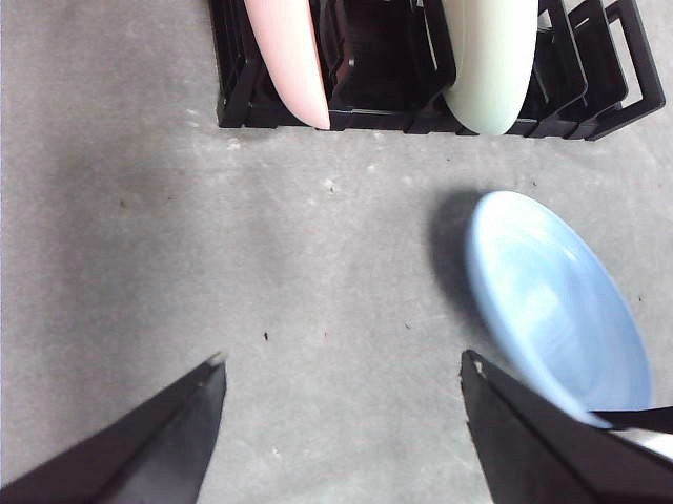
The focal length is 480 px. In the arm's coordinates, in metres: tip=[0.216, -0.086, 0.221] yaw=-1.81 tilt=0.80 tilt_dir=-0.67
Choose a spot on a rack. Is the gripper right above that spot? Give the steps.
Rack: at (384, 49)
Going straight down, the gripper lands at: (220, 403)
Error right in the picture ≈ 0.108 m
Error up in the picture ≈ 0.288 m
Picture right, in the arm's axes = (cos(yaw), sin(yaw)) = (cos(-1.81), sin(-1.81)) = (-0.237, -0.972)
Picture up, in the arm's axes = (-sin(yaw), cos(yaw)) = (0.972, -0.237)
Move = error right × picture right + error up × picture up = 0.108 × (-0.237, -0.972) + 0.288 × (0.972, -0.237) = (0.254, -0.173) m
Goal = tip + move = (0.216, -0.086) + (0.254, -0.173) = (0.470, -0.259) m
Distance to move = √(0.254² + (-0.173)²) = 0.307 m
Lined up (within 0.02 m)? 0.307 ≥ 0.02, so no
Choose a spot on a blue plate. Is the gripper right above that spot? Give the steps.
Blue plate: at (554, 310)
Going straight down, the gripper lands at: (220, 403)
Error right in the picture ≈ 0.271 m
Error up in the picture ≈ 0.078 m
Picture right, in the arm's axes = (cos(yaw), sin(yaw)) = (cos(-1.81), sin(-1.81)) = (-0.237, -0.972)
Picture up, in the arm's axes = (-sin(yaw), cos(yaw)) = (0.972, -0.237)
Move = error right × picture right + error up × picture up = 0.271 × (-0.237, -0.972) + 0.078 × (0.972, -0.237) = (0.012, -0.282) m
Goal = tip + move = (0.216, -0.086) + (0.012, -0.282) = (0.228, -0.368) m
Distance to move = √(0.012² + (-0.282)²) = 0.282 m
Lined up (within 0.02 m)? 0.282 ≥ 0.02, so no
